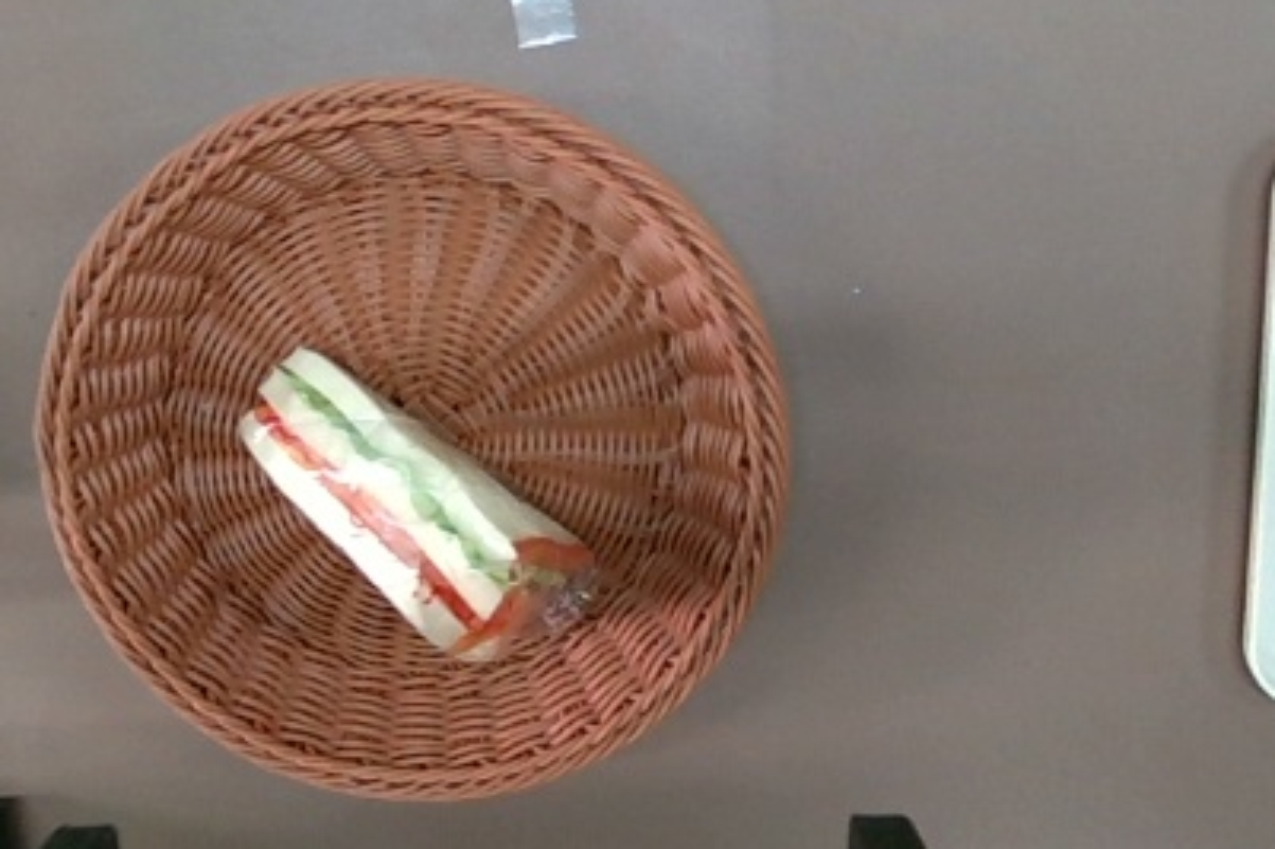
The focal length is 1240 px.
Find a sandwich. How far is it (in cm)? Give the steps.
Position in the image: (418, 507)
Edges: (365, 574), (456, 452)
Size in the image = √((456 − 365)² + (574 − 452)²) = 152 px
True size ≈ 5.6 cm
Depth = focal length × true size / size in the image = 1240 × 5.6 / 152 = 45.7 cm
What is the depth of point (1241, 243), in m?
0.522
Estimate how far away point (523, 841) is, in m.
0.583
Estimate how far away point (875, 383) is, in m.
0.535
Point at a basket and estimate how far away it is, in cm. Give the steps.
Position in the image: (179, 561)
Edges: (149, 174), (680, 705)
Size in the image = √((680 − 149)² + (705 − 174)²) = 751 px
True size ≈ 29.6 cm
Depth = focal length × true size / size in the image = 1240 × 29.6 / 751 = 48.9 cm
